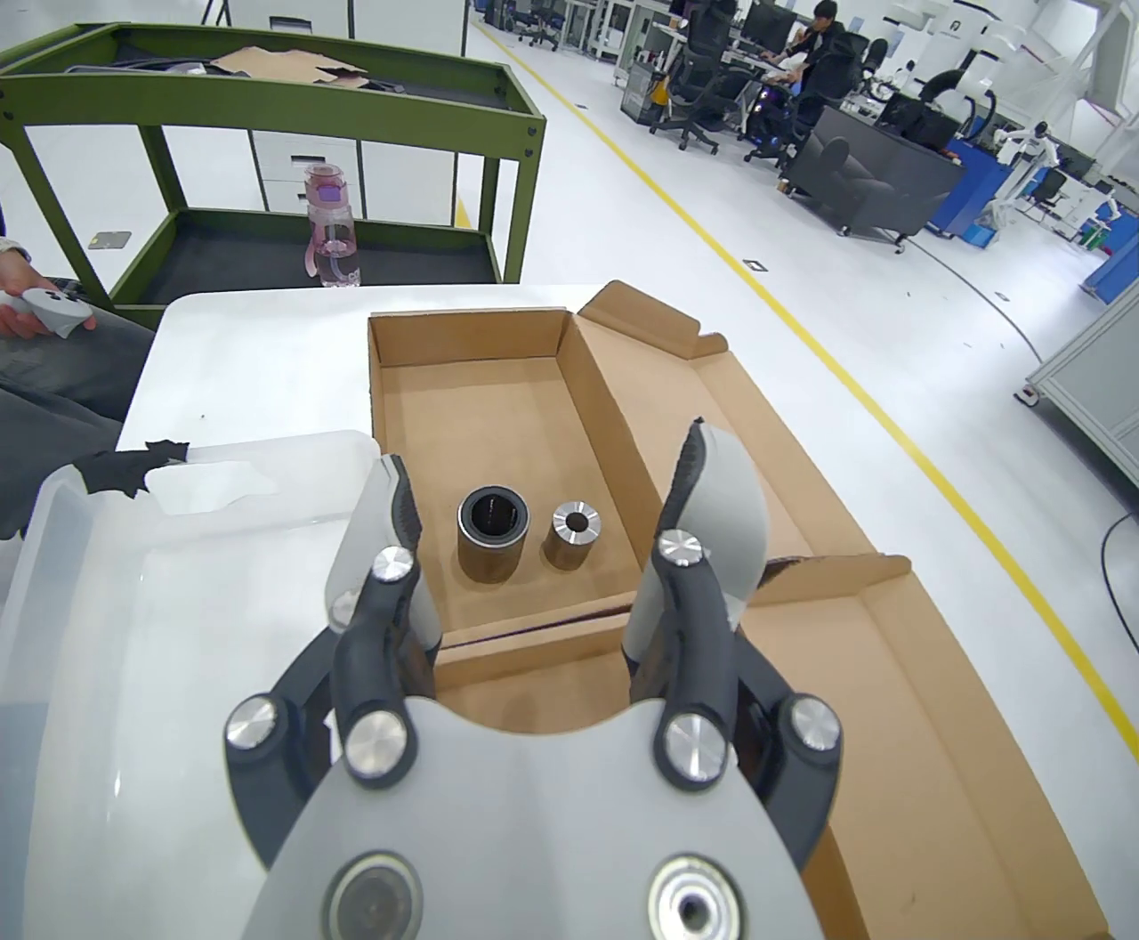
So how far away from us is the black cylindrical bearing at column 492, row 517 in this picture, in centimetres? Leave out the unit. 32.6
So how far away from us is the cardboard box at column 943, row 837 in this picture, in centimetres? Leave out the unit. 26.8
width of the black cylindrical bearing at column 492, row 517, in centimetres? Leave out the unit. 4.6
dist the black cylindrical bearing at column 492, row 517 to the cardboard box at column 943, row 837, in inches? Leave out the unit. 15.9
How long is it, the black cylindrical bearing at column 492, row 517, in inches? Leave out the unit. 3.1
